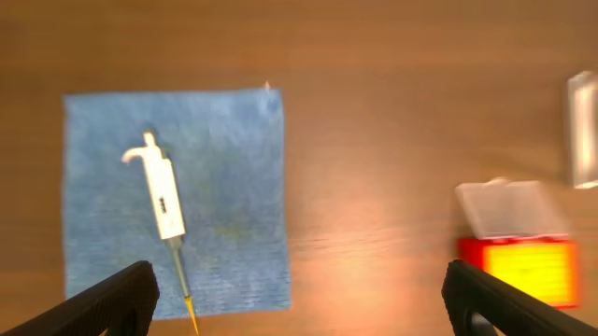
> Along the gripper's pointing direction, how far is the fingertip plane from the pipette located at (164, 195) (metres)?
Something like 0.254 metres.
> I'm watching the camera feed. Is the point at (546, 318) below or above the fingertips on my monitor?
The point at (546, 318) appears below the fingertips in the image.
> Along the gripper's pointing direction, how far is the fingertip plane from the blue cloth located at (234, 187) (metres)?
Something like 0.289 metres.
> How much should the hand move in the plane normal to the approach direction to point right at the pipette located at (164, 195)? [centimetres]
It's 18.3 centimetres left and 13.3 centimetres down in the gripper's frame.
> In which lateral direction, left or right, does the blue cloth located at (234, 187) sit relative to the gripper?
Left, as far as I can tell.
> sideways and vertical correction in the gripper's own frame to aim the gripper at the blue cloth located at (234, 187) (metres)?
Move 0.101 metres left and 0.137 metres down.
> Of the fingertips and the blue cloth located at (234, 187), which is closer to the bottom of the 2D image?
The fingertips are closer to the bottom edge than the blue cloth located at (234, 187).
